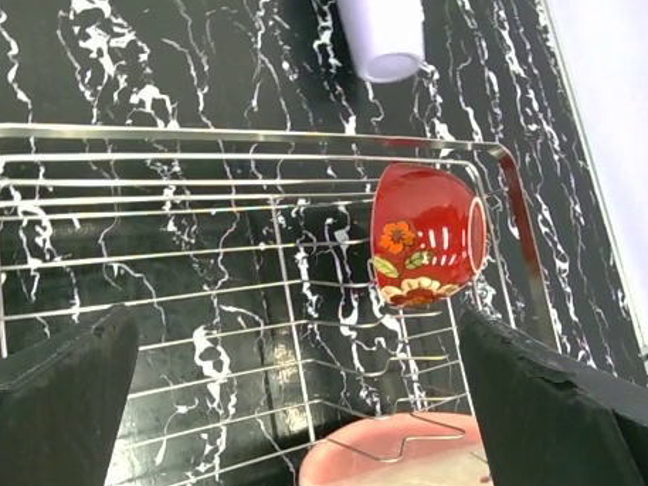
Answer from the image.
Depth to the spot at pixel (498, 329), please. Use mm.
The depth is 128 mm.
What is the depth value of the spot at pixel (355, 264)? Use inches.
I'd estimate 19.5 in.
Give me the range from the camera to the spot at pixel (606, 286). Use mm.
I'd estimate 699 mm.
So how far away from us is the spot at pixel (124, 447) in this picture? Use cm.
The camera is 35.8 cm from the spot at pixel (124, 447).
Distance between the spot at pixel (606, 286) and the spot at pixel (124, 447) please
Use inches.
Looks like 23.6 in.
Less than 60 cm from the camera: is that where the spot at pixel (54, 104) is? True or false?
true
